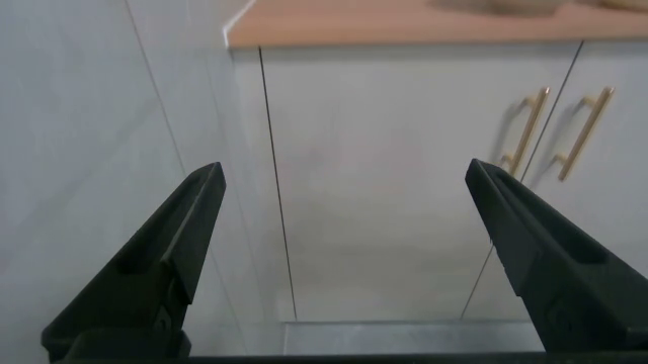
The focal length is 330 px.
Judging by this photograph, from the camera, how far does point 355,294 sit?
0.73 metres

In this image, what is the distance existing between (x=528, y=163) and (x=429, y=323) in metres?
0.55

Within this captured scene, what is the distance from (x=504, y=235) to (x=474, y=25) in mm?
352

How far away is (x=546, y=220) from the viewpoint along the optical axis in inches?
3.51

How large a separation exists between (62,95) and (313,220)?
445 millimetres

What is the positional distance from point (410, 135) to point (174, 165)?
32.4 centimetres

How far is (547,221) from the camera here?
0.291 feet

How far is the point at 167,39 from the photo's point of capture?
0.24 m

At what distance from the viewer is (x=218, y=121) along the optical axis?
0.35 meters

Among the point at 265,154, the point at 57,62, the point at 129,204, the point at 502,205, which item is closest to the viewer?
the point at 502,205

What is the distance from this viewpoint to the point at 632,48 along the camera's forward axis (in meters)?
0.40

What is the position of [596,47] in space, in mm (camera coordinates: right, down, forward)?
(330, -169, 398)

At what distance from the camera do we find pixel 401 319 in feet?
2.64

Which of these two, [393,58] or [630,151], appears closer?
[393,58]

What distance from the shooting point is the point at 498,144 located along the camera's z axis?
1.588 ft

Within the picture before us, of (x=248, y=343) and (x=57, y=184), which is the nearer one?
(x=57, y=184)

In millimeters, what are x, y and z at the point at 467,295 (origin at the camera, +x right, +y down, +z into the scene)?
(322, 250, 744)

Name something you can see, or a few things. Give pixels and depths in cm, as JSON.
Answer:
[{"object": "paired brass door handles", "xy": [585, 135], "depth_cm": 45.6}]
